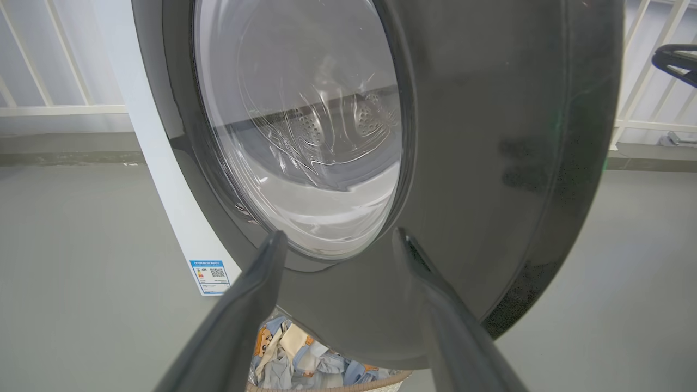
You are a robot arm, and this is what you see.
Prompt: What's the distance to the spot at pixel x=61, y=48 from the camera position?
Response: ~975 millimetres

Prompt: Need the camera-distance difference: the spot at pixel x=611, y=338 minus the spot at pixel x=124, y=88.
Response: ~183 millimetres

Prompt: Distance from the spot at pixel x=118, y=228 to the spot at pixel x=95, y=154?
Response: ~578 millimetres

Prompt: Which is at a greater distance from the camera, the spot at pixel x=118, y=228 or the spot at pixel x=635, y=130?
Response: The spot at pixel x=635, y=130

